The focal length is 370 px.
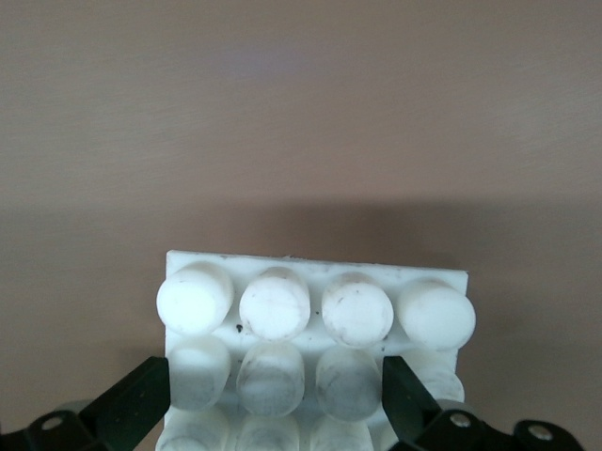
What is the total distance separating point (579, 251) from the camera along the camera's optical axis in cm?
16.0

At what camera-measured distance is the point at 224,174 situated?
156 mm

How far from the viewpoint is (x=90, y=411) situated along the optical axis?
0.346 ft

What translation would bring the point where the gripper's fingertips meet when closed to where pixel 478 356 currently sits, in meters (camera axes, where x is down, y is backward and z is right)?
(0.000, -0.002, 0.091)

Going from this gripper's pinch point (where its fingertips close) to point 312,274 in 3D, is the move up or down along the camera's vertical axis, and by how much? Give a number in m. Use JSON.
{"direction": "up", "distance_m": 0.041}

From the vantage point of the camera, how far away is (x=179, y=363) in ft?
0.447

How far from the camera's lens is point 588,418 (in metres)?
0.170

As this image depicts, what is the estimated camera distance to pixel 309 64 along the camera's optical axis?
0.151 meters

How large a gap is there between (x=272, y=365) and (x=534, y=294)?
0.397 feet

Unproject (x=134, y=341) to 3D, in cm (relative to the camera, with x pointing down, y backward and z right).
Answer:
(5.3, -16.6, -7.7)

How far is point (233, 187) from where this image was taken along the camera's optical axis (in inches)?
6.18

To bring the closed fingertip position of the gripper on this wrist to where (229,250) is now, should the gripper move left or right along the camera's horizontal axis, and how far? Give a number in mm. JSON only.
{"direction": "left", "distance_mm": 22}

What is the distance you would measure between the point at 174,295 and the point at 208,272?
0.014 meters

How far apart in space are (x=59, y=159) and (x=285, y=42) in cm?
10.9

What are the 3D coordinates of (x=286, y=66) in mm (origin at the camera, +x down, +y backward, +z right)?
(-67, -151, -7)

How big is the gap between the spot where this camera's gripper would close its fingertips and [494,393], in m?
0.102

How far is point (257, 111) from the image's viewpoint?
15.3 centimetres

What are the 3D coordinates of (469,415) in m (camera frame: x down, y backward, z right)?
(0.055, -0.105, 0.048)

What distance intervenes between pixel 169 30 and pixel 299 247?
106 mm

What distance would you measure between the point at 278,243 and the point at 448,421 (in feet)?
0.300

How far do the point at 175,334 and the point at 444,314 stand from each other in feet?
0.339

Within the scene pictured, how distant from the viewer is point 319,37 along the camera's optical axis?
0.149m
